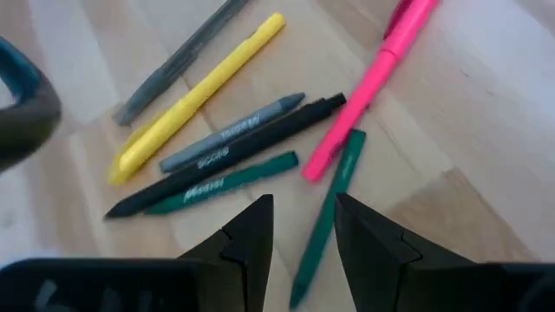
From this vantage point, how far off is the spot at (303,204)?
13.5 cm
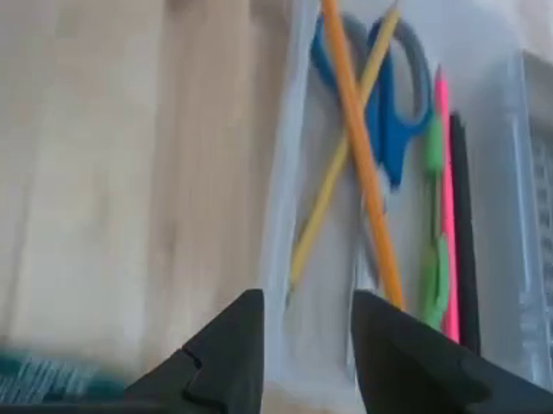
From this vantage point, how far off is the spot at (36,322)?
15.6 cm
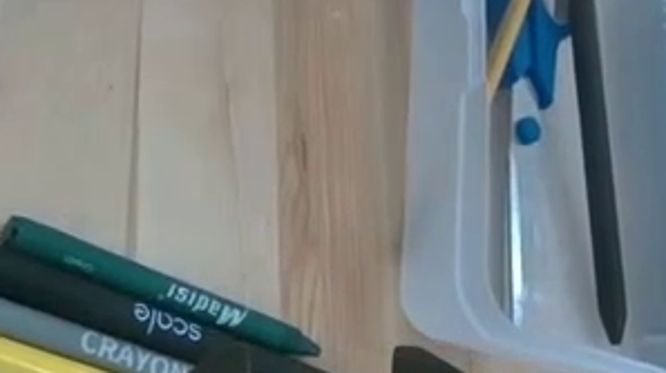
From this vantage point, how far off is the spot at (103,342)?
15.3 cm
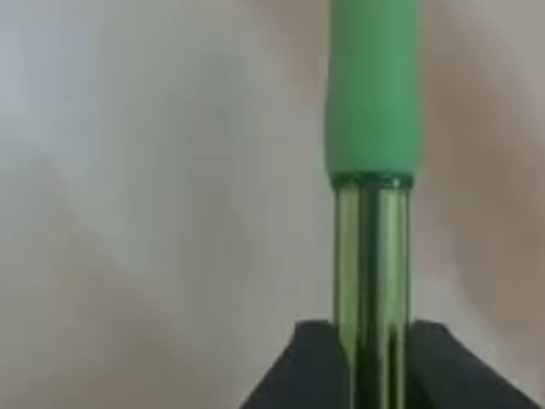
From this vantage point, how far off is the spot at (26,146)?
12.6 cm
